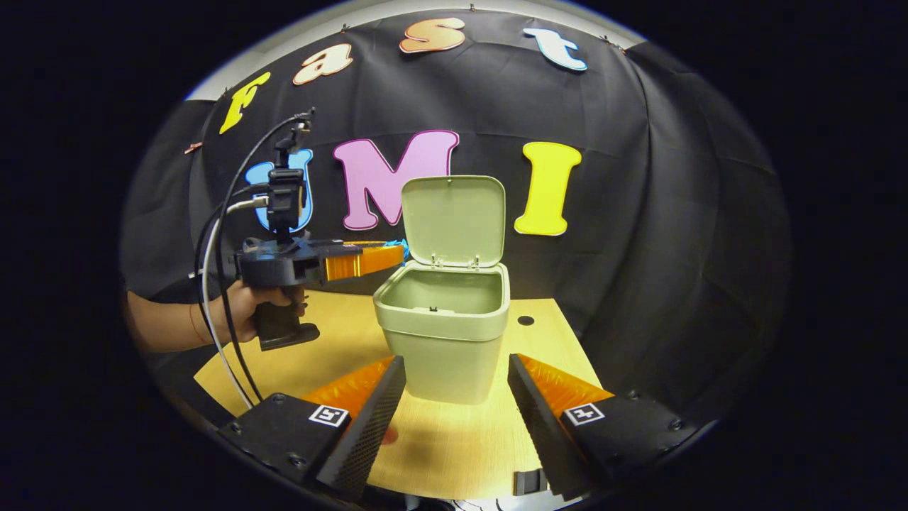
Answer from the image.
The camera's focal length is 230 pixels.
Calculate the distance from the pale green bin at (443, 299) to the lid at (452, 203).
Options: 43cm | 25cm
25cm
For this image, determine the depth of the lid at (452, 203).
Options: 70cm | 40cm
40cm
For my lab report, what is the width of the lid at (452, 203)?
Options: 12cm | 19cm
19cm
What's the z-distance of the pale green bin at (443, 299) from the camera?
Options: 52cm | 105cm
52cm
